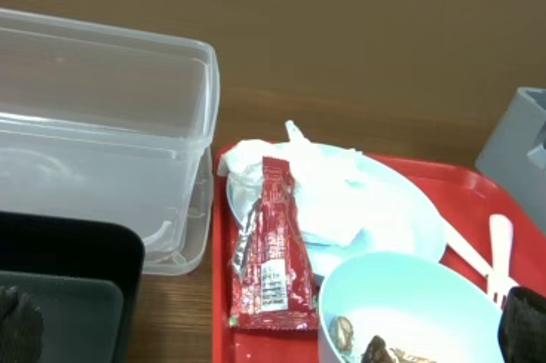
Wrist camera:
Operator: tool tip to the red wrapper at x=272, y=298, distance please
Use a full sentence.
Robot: Measured from the fingertips, the red wrapper at x=272, y=298 is 8.4 inches away.
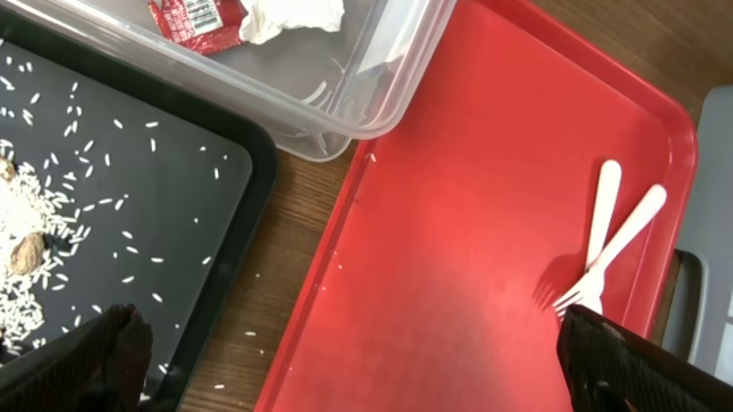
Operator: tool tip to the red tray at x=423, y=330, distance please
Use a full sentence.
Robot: Measured from the fingertips, the red tray at x=423, y=330 is 9.0 inches away.
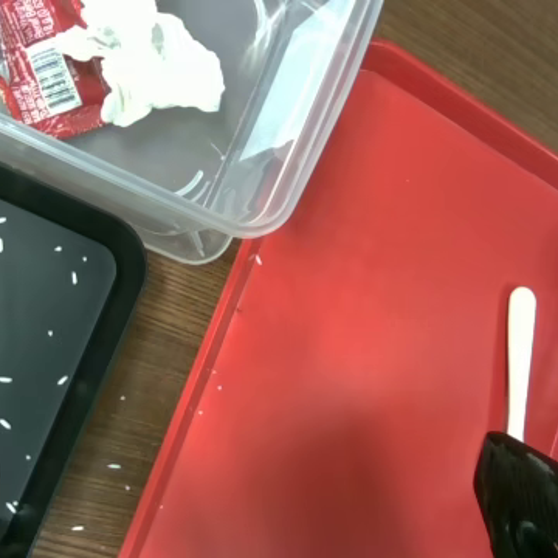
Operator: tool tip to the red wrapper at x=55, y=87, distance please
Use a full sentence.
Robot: Measured from the fingertips, the red wrapper at x=55, y=87 is 8.4 inches away.
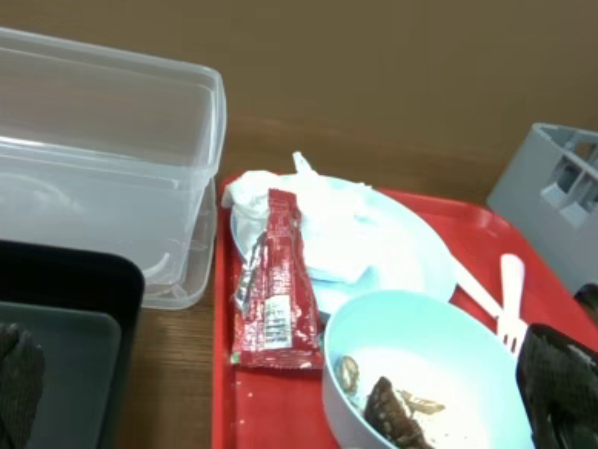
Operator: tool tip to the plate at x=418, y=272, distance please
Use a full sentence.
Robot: Measured from the fingertips, the plate at x=418, y=272 is 13.4 inches away.
